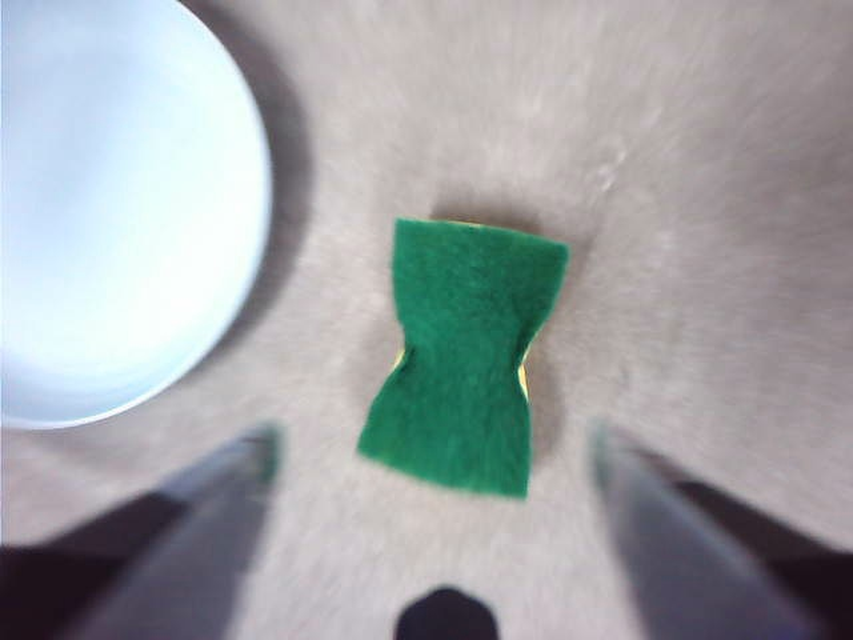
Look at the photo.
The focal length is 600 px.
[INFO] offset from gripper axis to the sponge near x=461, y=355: right by 10 mm, then down by 22 mm
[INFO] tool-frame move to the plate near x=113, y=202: left by 150 mm, then up by 21 mm, then forward by 167 mm
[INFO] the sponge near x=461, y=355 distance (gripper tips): 93 mm
